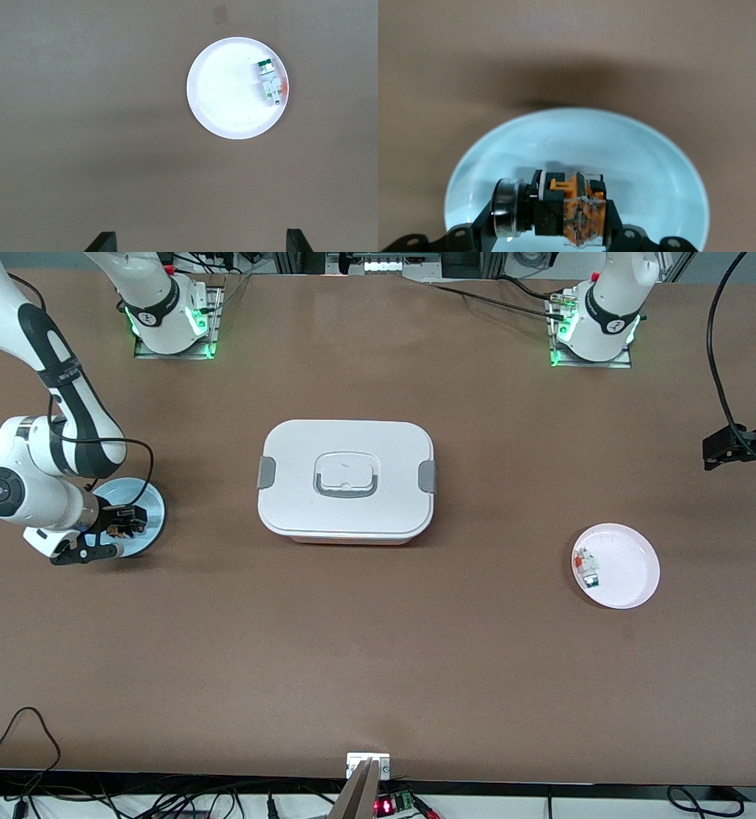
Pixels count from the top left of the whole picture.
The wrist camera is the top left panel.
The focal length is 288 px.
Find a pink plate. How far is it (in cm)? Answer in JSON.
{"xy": [219, 94], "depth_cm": 53.9}
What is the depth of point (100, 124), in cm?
57.1
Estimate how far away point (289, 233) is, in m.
0.14
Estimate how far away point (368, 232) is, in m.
0.59
